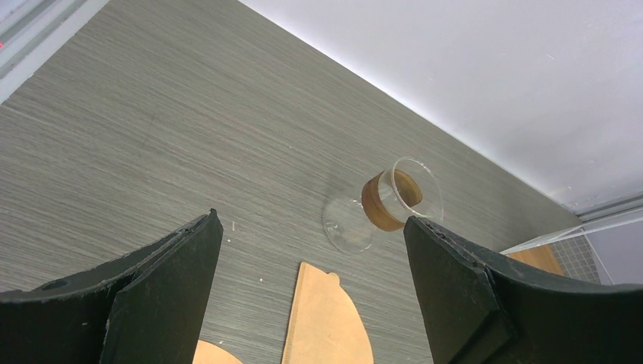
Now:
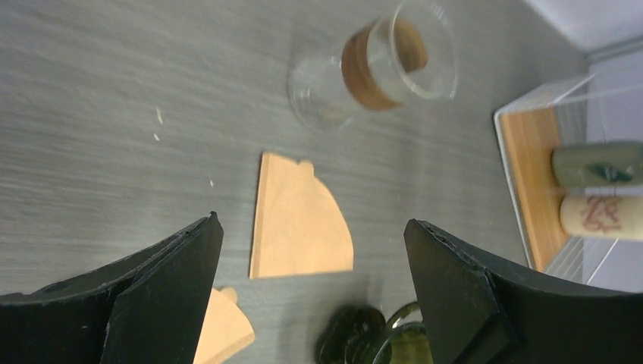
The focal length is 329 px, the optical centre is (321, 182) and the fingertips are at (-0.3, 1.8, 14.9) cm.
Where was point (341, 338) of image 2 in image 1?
out of view
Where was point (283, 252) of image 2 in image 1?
[311, 349]
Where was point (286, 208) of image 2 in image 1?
[316, 310]
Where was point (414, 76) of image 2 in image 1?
[413, 207]
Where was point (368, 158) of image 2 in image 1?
[384, 278]
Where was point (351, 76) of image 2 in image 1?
[368, 206]
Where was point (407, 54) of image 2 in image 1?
[407, 193]
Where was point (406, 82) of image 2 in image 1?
[407, 208]
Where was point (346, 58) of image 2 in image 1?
[364, 194]
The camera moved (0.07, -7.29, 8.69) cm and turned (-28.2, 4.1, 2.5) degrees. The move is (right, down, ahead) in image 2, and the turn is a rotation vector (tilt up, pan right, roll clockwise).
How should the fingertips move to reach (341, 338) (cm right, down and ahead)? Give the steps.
In image 1: out of view, so can't triangulate
Depth ≈ 33.4 cm
Right of the camera ≈ 2.1 cm
Down from the camera ≈ 16.0 cm
From the fingertips = (right, down, depth) - fingertips = (2.1, 16.0, 33.4) - (-0.3, 1.8, 14.9) = (2.4, 14.2, 18.5) cm
Between the fingers? no
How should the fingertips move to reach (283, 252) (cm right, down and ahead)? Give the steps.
In image 1: (311, 349)
Lens distortion: small
Without the rotation = (311, 349) rotated by (28.2, -4.1, -2.5) degrees = (292, 176)
Disparity in y = 176 - 252 = -76 px
Pixels from centre = 176 - 182 = -6 px
Depth = (focal length · move down - pixels from centre · move ahead) / disparity = (329 · (-7.29) - (-6) · 8.69) / (-76) = (-2398.41 - (-52.14)) / (-76) = -2346.27 / (-76) = 30.9 cm
Right of the camera = (x - centre x) · depth / focal length = (283 - 321) · 30.9 / 329 = -3.6 cm
Down from the camera = (y - centre y) · depth / focal length = (252 - 182) · 30.9 / 329 = 6.6 cm
From the fingertips = (right, down, depth) - fingertips = (-3.6, 6.6, 30.9) - (-0.3, 1.8, 14.9) = (-3.3, 4.8, 16.0) cm
Between the fingers? no
